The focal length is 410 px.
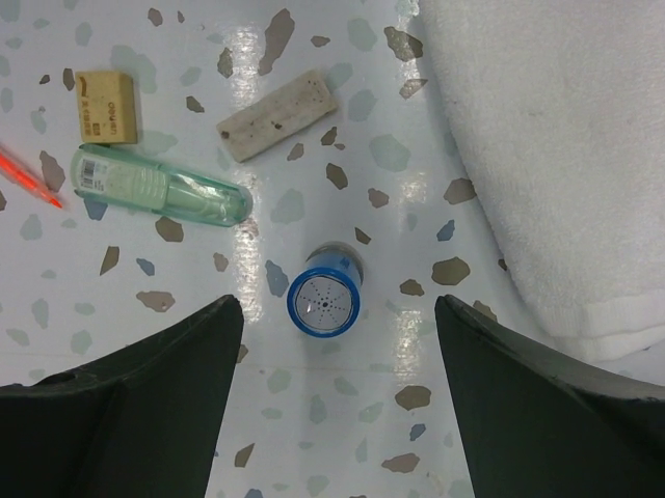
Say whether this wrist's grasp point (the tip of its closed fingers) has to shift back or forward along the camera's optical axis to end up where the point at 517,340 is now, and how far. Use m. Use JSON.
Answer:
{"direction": "back", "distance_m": 0.050}

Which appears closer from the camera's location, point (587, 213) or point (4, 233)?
point (587, 213)

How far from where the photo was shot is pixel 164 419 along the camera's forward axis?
8.6 centimetres

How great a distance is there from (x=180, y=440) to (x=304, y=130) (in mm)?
148

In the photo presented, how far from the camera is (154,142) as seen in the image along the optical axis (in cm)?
20.3

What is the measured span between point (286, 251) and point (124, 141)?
0.305ft

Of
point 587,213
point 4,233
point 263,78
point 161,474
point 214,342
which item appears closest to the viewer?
point 161,474

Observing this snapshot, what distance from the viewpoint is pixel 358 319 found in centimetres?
21.3

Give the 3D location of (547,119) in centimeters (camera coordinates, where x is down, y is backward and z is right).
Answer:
(-5.4, -16.3, 8.3)

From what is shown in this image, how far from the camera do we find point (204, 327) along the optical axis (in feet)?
0.363

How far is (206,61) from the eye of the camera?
19.5cm

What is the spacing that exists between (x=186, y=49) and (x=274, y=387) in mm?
178

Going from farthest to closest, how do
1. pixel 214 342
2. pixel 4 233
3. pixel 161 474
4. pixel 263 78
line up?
pixel 4 233, pixel 263 78, pixel 214 342, pixel 161 474

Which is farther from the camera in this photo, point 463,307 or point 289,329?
point 289,329

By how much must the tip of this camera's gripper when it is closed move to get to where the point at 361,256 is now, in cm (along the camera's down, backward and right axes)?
(-1.7, -5.8, 1.2)

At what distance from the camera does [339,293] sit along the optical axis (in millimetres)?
150

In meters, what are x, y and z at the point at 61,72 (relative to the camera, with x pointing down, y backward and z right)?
(-0.091, -0.200, -0.138)

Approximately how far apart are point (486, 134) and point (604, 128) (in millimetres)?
45

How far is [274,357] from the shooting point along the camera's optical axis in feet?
0.721

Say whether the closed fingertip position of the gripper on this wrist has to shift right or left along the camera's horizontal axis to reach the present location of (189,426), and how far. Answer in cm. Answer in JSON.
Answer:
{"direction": "left", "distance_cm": 3.6}

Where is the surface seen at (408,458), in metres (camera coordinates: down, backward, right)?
(0.113, -0.226, 0.038)

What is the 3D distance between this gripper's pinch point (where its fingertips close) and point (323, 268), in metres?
0.014

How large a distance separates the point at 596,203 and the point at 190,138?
0.609 feet

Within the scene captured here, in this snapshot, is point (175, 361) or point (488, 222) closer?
point (175, 361)

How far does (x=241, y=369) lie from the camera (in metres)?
0.222

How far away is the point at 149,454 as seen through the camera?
0.261 ft

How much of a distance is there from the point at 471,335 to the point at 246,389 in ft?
0.500
